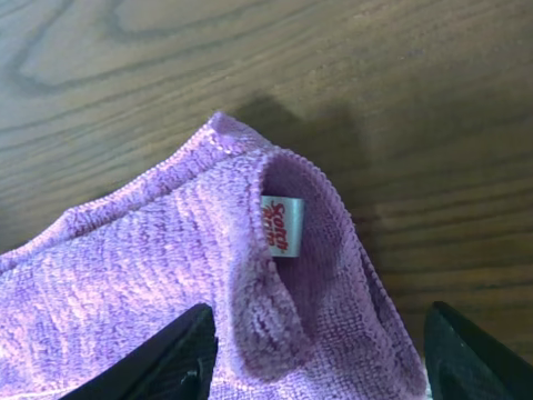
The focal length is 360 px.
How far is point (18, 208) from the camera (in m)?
0.210
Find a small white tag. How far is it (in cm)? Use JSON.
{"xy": [282, 209], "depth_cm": 11.0}
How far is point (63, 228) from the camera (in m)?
0.171
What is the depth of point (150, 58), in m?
0.178
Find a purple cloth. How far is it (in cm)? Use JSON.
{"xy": [157, 249], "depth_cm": 13.0}
